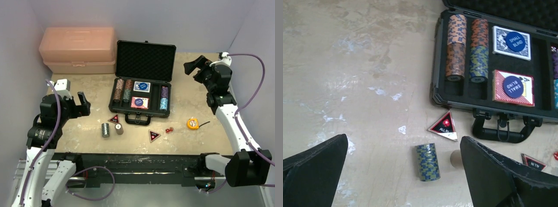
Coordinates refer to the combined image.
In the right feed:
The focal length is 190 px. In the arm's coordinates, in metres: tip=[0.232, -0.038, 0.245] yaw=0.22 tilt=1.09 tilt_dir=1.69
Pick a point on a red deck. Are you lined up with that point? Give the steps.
Red deck: pixel (500, 94)
Going straight down, the gripper lands at: (385, 148)
Offset right in the picture ≈ 0.222 m
Offset up in the picture ≈ 0.106 m
Picture right, in the arm's axes = (cos(yaw), sin(yaw)) = (cos(0.22), sin(0.22)) = (0.976, 0.218)
Picture up, in the arm's axes = (-sin(yaw), cos(yaw)) = (-0.218, 0.976)
Move = offset right × picture right + offset up × picture up = 0.222 × (0.976, 0.218) + 0.106 × (-0.218, 0.976) = (0.194, 0.152) m
Goal = tip + move = (0.232, -0.038) + (0.194, 0.152) = (0.426, 0.114) m
Length of the move = √(0.194² + 0.152²) = 0.246 m
Lined up (within 0.02 m)? 0.246 ≥ 0.02, so no
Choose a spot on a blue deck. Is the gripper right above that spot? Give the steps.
Blue deck: pixel (500, 43)
Going straight down, the gripper lands at: (385, 148)
Offset right in the picture ≈ 0.235 m
Offset up in the picture ≈ 0.223 m
Picture right, in the arm's axes = (cos(yaw), sin(yaw)) = (cos(0.22), sin(0.22)) = (0.976, 0.218)
Picture up, in the arm's axes = (-sin(yaw), cos(yaw)) = (-0.218, 0.976)
Move = offset right × picture right + offset up × picture up = 0.235 × (0.976, 0.218) + 0.223 × (-0.218, 0.976) = (0.181, 0.269) m
Goal = tip + move = (0.232, -0.038) + (0.181, 0.269) = (0.413, 0.231) m
Length of the move = √(0.181² + 0.269²) = 0.324 m
Lined up (within 0.02 m)? 0.324 ≥ 0.02, so no
